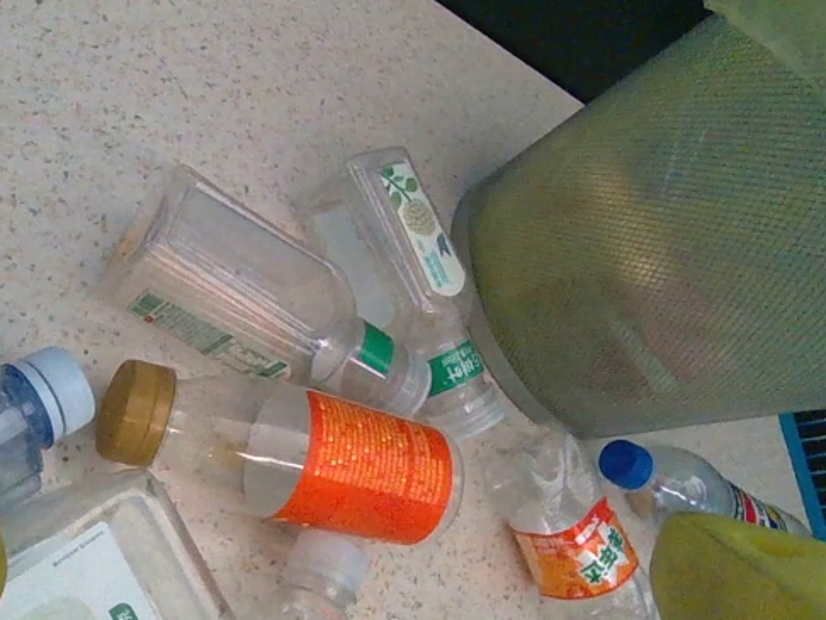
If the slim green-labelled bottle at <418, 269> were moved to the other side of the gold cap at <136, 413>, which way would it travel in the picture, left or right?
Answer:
left
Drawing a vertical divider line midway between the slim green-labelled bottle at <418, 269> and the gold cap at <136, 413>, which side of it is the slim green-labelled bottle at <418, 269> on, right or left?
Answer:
right
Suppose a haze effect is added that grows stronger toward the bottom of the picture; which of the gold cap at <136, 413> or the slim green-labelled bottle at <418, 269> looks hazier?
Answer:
the gold cap
